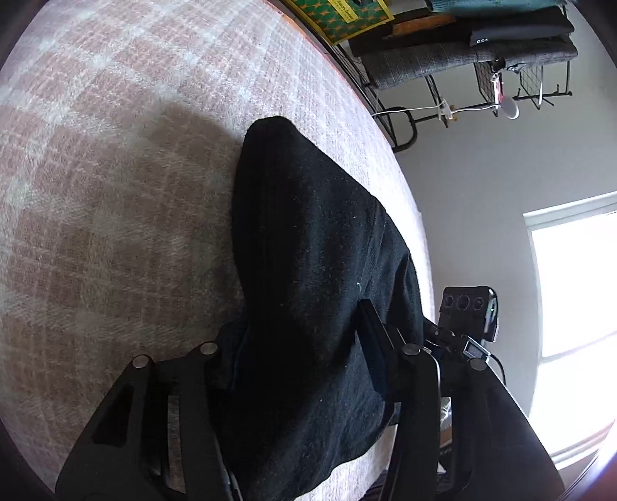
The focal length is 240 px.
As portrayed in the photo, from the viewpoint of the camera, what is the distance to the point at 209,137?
115mm

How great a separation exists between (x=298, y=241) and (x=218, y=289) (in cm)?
4.5

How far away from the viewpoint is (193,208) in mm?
102

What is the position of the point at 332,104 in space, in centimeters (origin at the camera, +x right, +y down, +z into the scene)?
(3.1, -18.6, 27.3)

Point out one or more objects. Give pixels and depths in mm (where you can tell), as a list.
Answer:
- pink plaid bed cover [115, 173]: 71 mm
- black folded garment [308, 269]: 99 mm
- green-yellow box [339, 15]
- bright window [574, 292]

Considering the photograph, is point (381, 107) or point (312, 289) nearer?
point (312, 289)

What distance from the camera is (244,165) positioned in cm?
11.5

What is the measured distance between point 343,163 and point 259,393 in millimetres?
243

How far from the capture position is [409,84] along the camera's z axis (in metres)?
1.07

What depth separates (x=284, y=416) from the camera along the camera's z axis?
0.242 ft

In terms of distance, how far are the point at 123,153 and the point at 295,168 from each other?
0.08m

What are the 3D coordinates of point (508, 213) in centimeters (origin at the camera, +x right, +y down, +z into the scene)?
(110.1, -17.2, 94.9)

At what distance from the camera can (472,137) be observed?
1.14 meters

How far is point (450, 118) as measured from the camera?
0.80 m

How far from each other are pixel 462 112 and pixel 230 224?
1804mm

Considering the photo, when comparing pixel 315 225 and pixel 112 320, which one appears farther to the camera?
pixel 315 225

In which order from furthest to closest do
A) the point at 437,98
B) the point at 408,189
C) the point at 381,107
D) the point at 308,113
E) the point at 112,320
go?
the point at 381,107
the point at 437,98
the point at 408,189
the point at 308,113
the point at 112,320

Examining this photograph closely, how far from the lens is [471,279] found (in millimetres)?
1024
